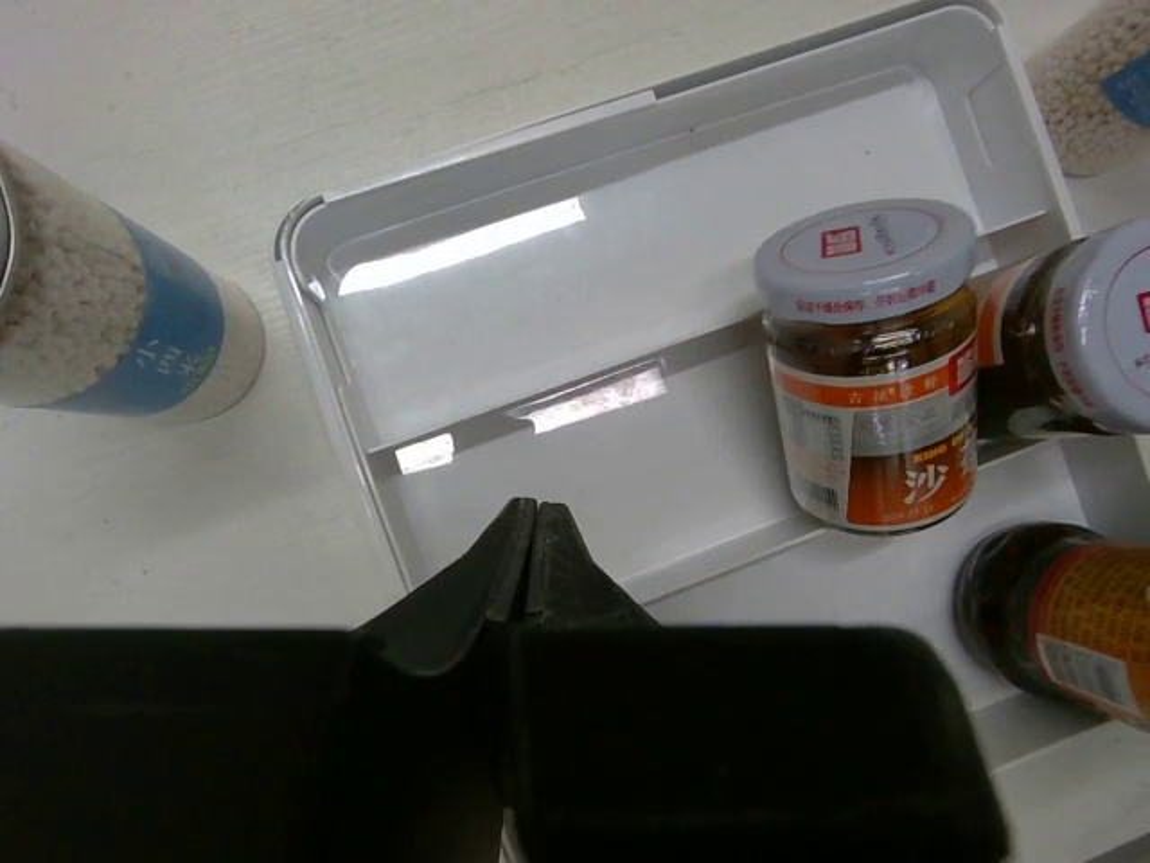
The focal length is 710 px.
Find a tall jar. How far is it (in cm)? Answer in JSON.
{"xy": [117, 324], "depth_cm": 17.2}
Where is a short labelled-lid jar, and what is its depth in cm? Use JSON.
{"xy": [872, 306], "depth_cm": 19.1}
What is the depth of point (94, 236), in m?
0.16
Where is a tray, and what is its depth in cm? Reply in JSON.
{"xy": [525, 313], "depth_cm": 27.2}
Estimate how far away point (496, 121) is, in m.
0.28
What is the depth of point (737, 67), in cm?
24.4
